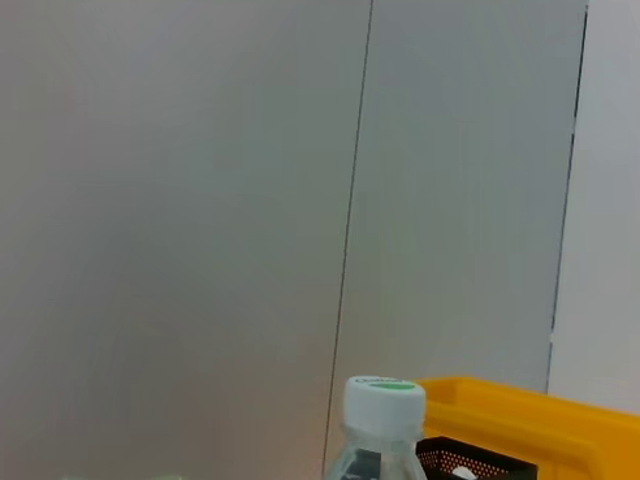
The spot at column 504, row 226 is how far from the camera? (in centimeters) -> 89.4 centimeters
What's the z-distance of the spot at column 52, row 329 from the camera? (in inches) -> 19.8 inches
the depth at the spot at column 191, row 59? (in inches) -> 22.2 inches
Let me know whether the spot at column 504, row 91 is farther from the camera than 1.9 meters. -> no
